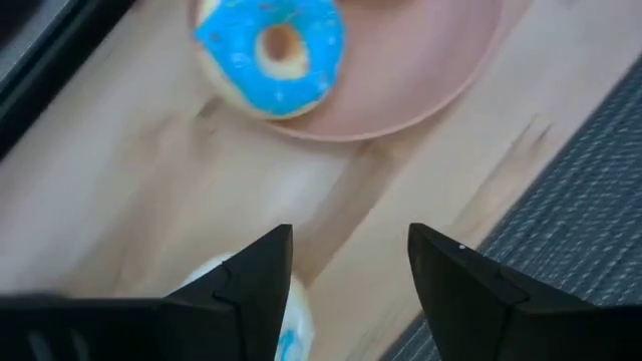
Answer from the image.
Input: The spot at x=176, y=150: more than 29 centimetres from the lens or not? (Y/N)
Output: N
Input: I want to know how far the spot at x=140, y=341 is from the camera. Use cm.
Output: 3.6 centimetres
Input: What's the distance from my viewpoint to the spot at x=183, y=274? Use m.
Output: 0.209 metres
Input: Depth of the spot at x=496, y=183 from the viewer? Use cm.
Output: 19.8 centimetres
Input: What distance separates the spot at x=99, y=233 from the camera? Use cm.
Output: 21.7 centimetres
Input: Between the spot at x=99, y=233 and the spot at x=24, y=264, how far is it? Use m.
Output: 0.057 metres
